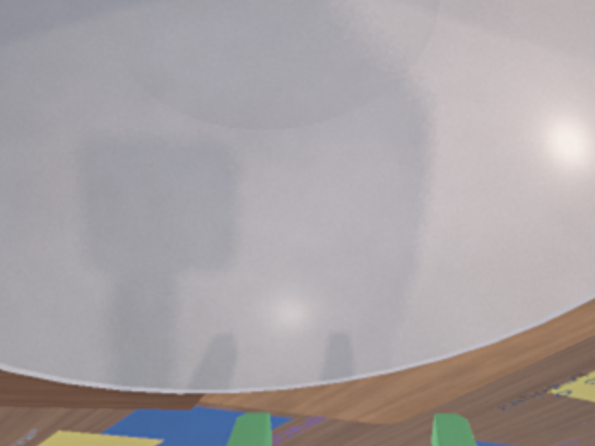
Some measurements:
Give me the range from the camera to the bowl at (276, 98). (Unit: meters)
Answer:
Depth: 0.202 meters.
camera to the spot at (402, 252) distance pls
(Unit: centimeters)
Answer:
Maybe 22.6 centimeters.
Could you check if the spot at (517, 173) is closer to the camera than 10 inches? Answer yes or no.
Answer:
Yes
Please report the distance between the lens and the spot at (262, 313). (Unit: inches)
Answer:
The camera is 9.0 inches from the spot at (262, 313).
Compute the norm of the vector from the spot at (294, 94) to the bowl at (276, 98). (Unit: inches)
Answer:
It's about 0.2 inches.
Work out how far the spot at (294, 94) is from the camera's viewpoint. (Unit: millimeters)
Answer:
Roughly 201 millimeters from the viewpoint.
